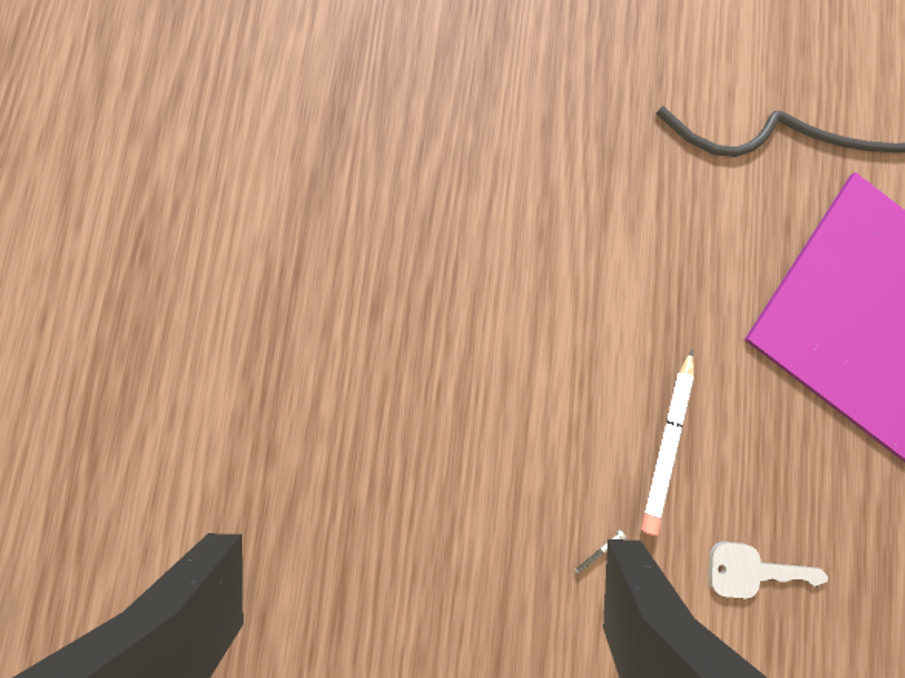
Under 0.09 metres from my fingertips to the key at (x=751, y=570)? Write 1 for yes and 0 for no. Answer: 0
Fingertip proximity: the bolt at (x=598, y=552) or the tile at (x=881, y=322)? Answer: the bolt
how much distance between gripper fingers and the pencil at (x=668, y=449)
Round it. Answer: 0.16 metres
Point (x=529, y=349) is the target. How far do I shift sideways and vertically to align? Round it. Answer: 0.04 metres right and 0.03 metres up
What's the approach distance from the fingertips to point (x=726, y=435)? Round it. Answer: 0.14 metres
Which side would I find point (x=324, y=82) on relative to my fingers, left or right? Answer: left
